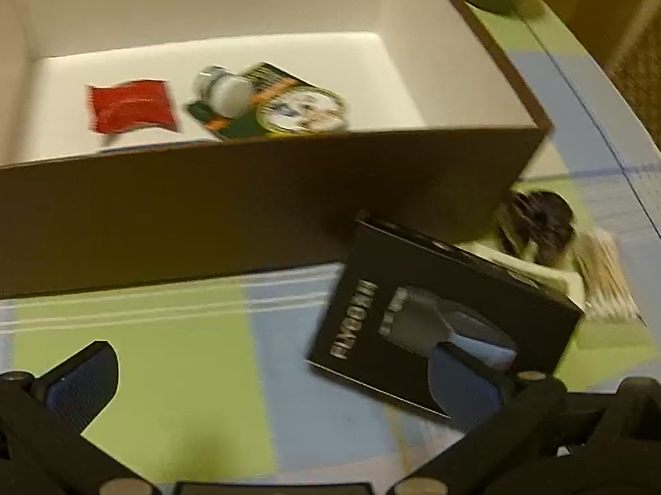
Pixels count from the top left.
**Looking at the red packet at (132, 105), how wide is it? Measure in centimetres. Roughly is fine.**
4 cm

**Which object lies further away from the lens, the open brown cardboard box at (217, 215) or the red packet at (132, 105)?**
the red packet

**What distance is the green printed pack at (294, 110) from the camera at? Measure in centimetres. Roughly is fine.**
37 cm

